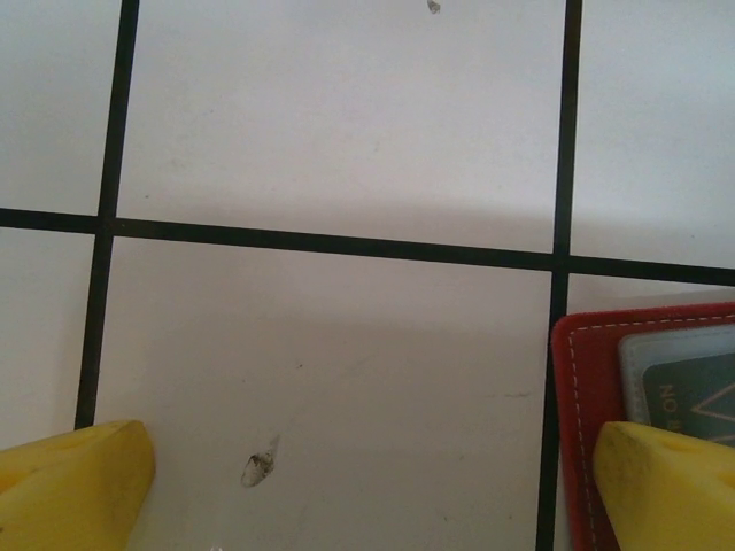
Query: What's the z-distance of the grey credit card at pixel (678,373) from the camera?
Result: 94 millimetres.
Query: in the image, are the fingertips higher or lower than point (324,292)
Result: Lower.
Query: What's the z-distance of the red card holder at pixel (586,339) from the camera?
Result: 97 millimetres.
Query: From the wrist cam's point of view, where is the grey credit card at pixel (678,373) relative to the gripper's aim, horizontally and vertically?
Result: 64 millimetres to the right, 13 millimetres up.
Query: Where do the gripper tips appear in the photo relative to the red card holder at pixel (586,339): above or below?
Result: Below.
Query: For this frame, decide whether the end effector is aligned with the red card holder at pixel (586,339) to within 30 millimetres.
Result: No.
